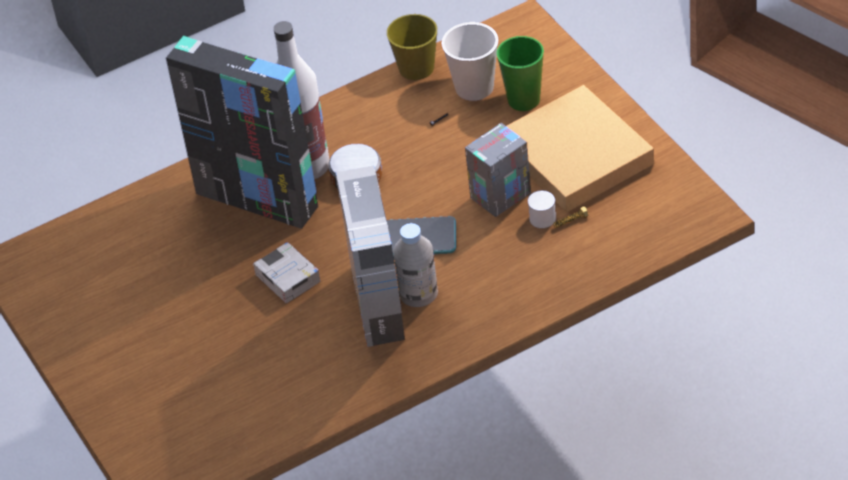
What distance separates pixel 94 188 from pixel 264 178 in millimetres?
1201

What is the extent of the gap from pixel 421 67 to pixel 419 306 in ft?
1.68

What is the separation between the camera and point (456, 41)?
408.5 cm

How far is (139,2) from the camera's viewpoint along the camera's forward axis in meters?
5.16

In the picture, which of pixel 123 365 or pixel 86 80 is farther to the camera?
pixel 86 80

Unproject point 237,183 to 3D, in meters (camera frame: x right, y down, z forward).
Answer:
(-0.298, -0.090, 3.924)

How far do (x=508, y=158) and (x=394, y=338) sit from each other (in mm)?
346

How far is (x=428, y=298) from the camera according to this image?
12.413 feet

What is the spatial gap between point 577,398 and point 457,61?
79.7 cm

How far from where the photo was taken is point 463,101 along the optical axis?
4097mm

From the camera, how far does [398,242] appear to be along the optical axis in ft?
12.25

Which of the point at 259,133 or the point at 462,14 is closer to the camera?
the point at 259,133

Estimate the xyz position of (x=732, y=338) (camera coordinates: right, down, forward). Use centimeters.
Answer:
(57.6, 18.4, 458.0)

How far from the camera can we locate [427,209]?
3932mm

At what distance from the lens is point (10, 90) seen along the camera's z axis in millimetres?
5231

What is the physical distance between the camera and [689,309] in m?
4.64

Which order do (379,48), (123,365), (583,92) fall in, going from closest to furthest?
(123,365) → (583,92) → (379,48)
